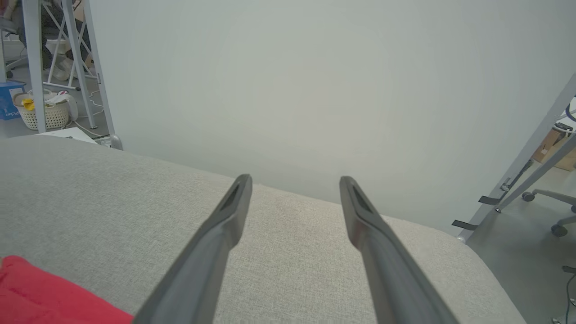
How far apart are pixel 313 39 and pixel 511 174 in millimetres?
539

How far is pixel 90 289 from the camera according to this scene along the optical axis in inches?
8.61

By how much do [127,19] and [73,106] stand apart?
100.3cm

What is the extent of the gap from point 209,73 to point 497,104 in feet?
2.075

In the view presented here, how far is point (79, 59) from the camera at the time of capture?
109.7 centimetres

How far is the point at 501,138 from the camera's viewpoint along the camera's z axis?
44.6cm

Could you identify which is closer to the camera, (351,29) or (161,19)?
(351,29)

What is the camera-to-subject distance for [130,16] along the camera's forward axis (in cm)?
54.5

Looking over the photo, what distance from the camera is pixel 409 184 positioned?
54.2 cm

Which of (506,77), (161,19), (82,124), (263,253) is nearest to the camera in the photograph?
(263,253)

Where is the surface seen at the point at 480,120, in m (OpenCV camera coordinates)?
(0.398, -0.081, 0.441)

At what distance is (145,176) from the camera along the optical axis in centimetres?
39.7

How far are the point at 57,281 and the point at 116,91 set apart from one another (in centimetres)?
62.7

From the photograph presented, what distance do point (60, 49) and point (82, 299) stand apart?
2.415 m

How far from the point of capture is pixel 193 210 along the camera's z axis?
0.338 m

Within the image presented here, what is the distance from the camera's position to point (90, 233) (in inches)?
10.76

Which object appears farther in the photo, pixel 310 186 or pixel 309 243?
pixel 310 186

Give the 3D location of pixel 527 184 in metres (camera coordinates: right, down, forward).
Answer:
(1.464, 0.149, 1.273)

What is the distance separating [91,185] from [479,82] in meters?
0.715

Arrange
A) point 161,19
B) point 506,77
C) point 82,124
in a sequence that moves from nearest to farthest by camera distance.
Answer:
1. point 506,77
2. point 161,19
3. point 82,124

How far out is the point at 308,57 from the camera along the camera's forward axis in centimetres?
47.8

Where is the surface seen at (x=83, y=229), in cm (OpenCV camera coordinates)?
(-26.2, 9.0, 27.6)
